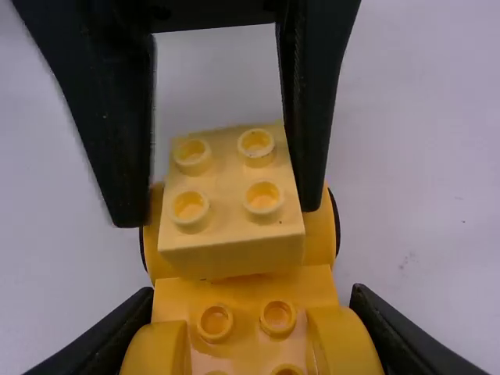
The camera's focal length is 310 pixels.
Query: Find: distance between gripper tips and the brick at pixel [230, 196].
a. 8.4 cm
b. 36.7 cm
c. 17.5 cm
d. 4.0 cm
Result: d
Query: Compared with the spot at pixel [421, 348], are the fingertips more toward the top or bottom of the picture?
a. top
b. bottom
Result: a
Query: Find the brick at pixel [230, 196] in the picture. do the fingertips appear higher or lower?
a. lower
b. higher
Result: a
